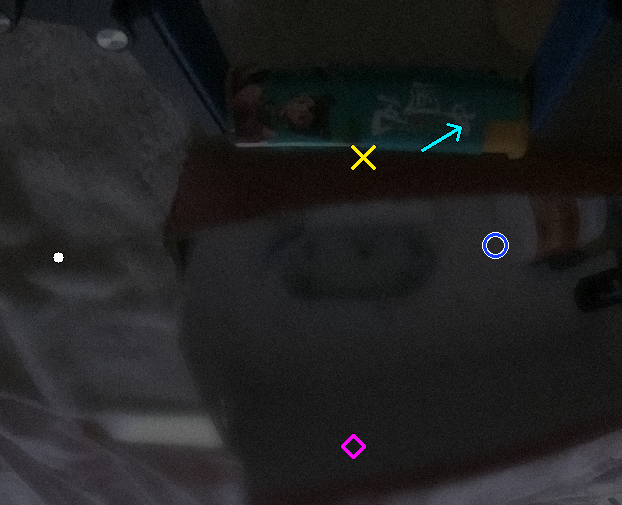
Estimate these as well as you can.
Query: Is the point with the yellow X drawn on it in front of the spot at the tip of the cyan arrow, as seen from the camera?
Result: no
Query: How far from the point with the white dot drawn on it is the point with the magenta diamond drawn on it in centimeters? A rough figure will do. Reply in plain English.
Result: Best guess: 19 centimeters.
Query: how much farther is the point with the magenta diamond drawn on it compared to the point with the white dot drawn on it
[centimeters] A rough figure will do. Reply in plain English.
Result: 4 centimeters behind.
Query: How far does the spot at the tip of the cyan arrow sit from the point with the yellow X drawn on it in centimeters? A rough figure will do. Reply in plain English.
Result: They're about 6 centimeters apart.
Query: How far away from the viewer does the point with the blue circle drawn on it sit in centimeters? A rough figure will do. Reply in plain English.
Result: That's 22 centimeters.
